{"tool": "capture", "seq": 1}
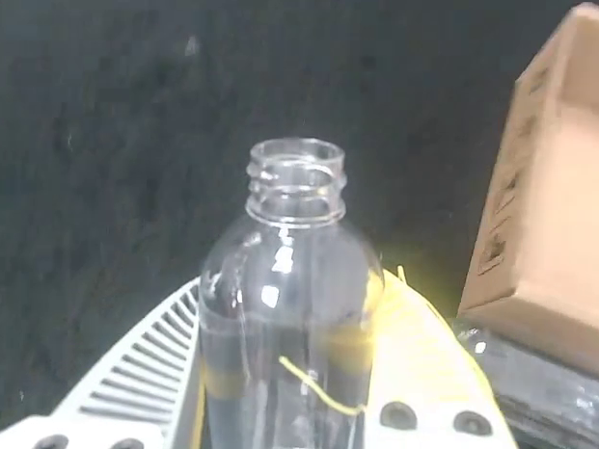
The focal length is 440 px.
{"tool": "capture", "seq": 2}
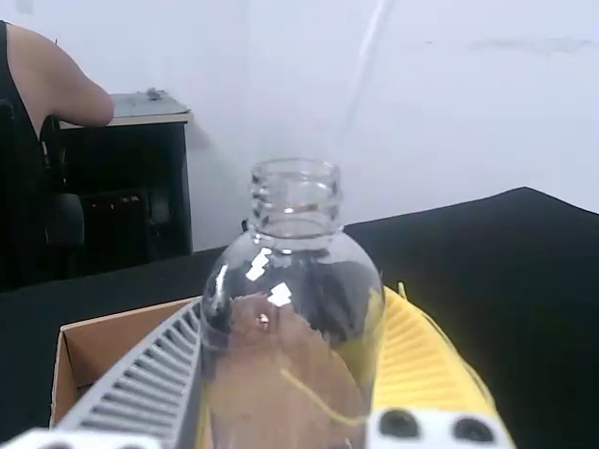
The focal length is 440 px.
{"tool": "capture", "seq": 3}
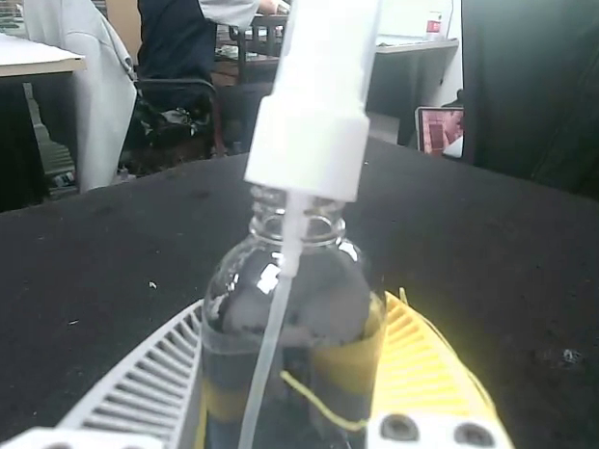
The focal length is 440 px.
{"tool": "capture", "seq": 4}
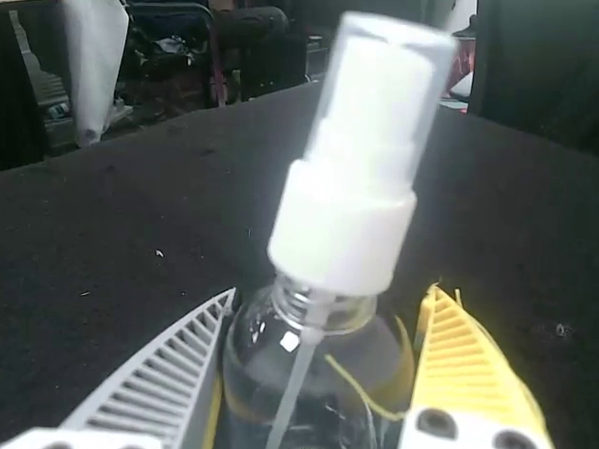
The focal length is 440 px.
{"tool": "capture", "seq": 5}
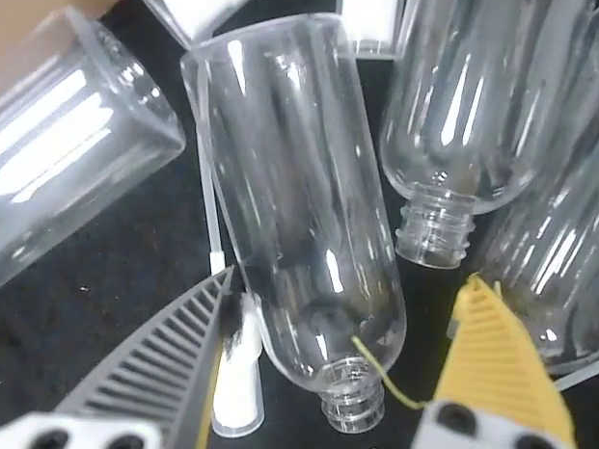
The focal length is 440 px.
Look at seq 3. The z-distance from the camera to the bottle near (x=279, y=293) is 9.0 centimeters.
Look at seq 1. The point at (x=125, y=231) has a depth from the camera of 21.7 centimeters.
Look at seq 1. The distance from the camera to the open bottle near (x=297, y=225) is 9.6 centimeters.
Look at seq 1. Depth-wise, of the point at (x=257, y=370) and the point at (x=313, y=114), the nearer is the point at (x=257, y=370).
